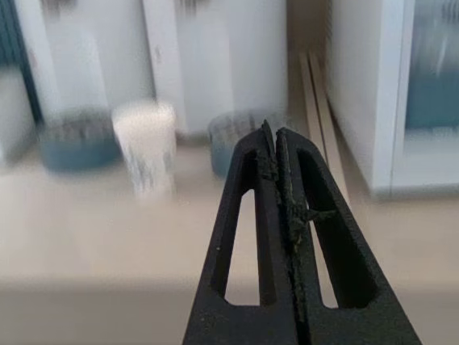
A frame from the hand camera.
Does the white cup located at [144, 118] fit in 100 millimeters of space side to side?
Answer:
Yes
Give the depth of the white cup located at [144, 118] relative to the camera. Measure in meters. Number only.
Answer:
0.640
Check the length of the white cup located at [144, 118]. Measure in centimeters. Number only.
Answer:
12.3
